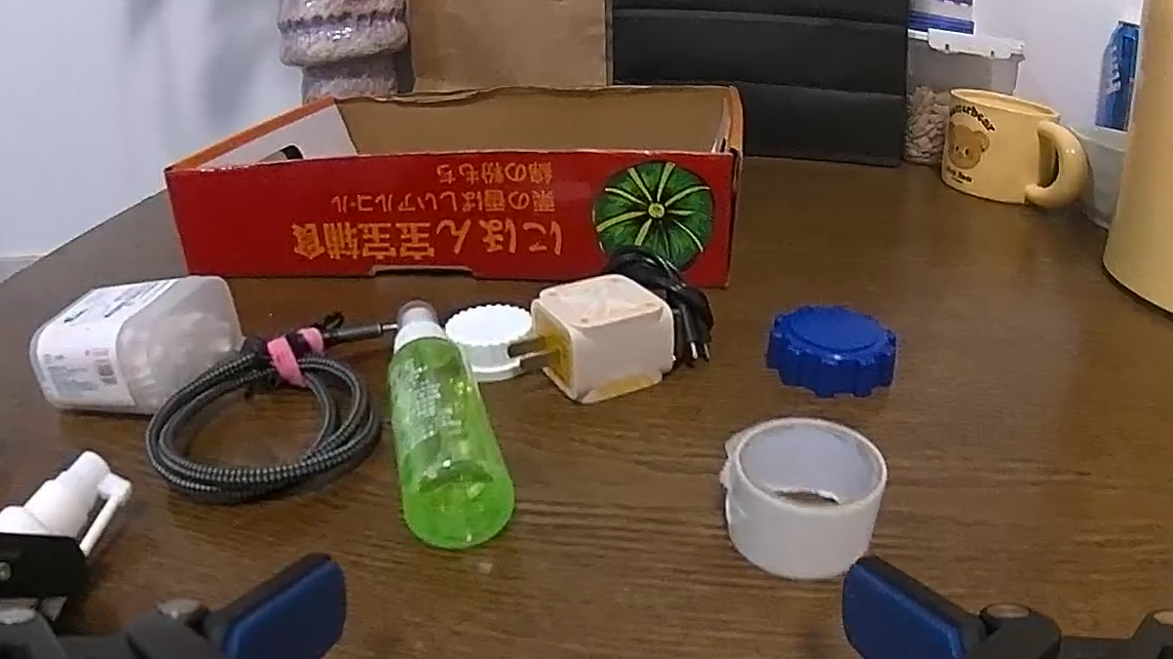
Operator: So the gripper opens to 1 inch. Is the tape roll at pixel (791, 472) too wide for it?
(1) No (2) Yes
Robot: (2) Yes
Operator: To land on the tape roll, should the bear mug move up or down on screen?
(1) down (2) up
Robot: (1) down
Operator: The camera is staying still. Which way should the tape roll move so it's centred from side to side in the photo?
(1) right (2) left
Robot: (2) left
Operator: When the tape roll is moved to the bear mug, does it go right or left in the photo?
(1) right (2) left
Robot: (1) right
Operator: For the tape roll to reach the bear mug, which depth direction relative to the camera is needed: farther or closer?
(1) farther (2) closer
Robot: (1) farther
